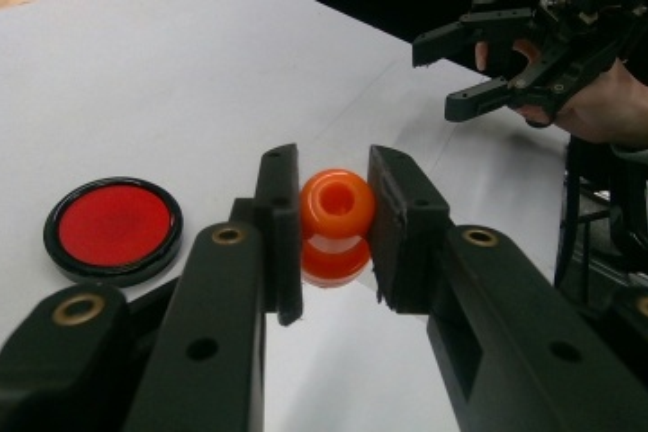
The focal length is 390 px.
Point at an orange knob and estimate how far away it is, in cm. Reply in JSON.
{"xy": [335, 193], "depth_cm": 10.3}
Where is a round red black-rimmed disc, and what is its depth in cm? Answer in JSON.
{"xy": [116, 220], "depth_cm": 20.9}
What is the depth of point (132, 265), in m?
0.19
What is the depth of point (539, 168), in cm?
35.8
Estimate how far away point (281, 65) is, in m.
0.38
